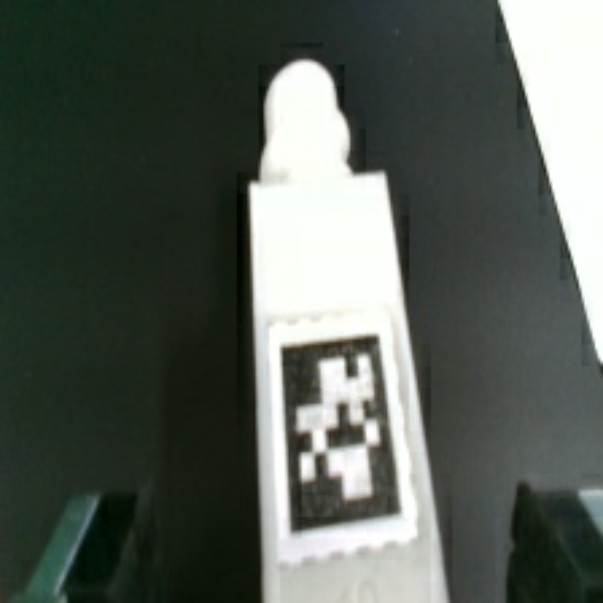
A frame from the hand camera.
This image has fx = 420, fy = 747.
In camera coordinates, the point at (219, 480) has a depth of 10.3cm.
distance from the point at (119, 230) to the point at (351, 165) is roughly 6.9cm
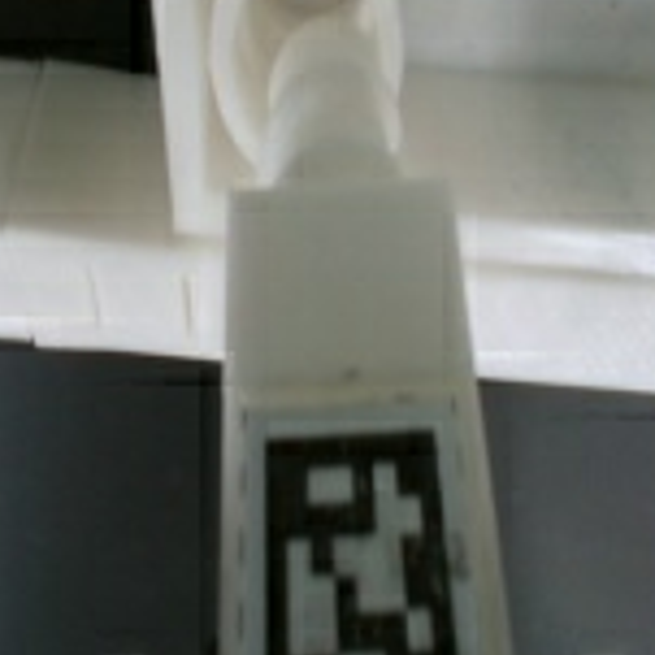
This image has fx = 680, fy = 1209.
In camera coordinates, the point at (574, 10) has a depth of 14.8cm.
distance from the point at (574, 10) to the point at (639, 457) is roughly 11.1cm
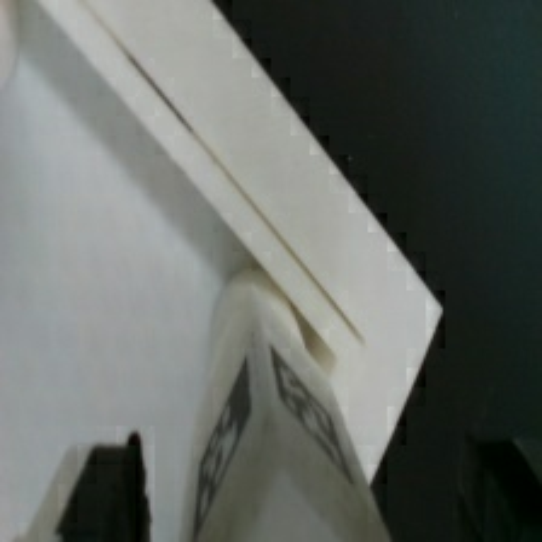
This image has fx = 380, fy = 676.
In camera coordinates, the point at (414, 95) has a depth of 15.2cm.
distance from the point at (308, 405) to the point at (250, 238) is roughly 4.2cm
